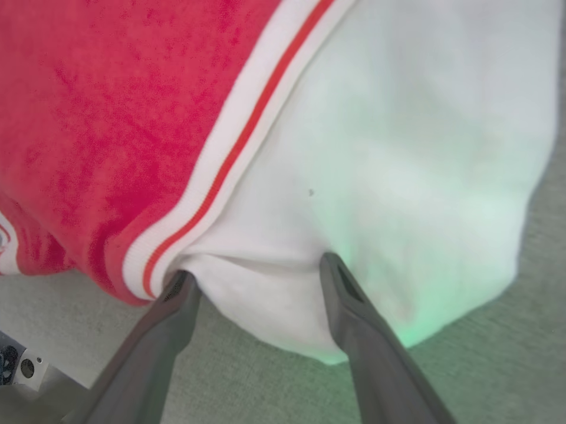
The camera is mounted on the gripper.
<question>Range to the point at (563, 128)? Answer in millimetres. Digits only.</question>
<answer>106</answer>
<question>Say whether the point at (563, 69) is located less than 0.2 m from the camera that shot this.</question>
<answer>yes</answer>
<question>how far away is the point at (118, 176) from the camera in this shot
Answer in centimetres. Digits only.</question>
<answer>10.5</answer>
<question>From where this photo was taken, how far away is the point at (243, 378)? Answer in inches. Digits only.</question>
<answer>5.1</answer>
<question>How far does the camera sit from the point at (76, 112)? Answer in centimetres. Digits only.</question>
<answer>10.6</answer>
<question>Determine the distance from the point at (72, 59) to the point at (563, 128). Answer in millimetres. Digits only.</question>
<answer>181</answer>
